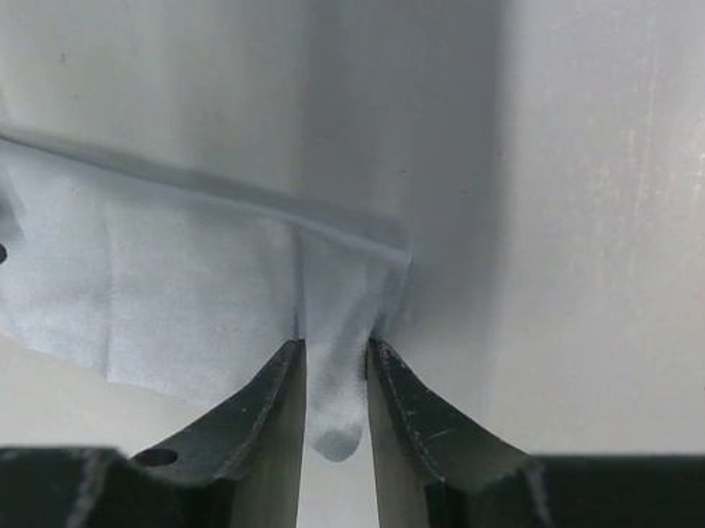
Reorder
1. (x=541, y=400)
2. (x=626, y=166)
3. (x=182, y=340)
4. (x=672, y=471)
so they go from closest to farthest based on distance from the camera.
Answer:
(x=672, y=471) → (x=626, y=166) → (x=541, y=400) → (x=182, y=340)

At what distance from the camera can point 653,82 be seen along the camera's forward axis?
11.4 cm

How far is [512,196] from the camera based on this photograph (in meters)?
0.13

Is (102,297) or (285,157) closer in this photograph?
(285,157)

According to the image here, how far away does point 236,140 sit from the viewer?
142 millimetres

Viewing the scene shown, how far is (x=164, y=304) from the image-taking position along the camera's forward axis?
0.16 m

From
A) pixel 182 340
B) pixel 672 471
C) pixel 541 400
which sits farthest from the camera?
pixel 182 340

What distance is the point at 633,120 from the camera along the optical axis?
0.12 m

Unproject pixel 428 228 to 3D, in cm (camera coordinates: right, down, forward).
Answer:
(1.8, -0.8, 13.6)

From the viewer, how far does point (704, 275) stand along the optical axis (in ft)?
0.40

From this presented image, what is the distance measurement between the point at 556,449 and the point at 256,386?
3.33 inches

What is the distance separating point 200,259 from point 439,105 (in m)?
0.08

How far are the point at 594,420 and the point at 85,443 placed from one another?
0.17 m

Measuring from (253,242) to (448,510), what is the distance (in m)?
0.11

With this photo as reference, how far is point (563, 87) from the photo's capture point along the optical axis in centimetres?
11.9

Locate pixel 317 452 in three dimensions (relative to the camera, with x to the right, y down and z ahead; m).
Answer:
(-0.011, 0.057, 0.166)

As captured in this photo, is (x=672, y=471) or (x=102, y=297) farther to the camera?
(x=102, y=297)

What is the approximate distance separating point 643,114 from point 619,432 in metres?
0.08

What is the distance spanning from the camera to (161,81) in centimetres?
14.3

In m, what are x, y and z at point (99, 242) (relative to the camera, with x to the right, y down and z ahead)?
(-0.074, -0.006, 0.163)

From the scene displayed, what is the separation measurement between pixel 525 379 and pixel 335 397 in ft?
0.17

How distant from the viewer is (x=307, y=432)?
0.538ft

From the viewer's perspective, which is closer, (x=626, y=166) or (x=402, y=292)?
(x=626, y=166)
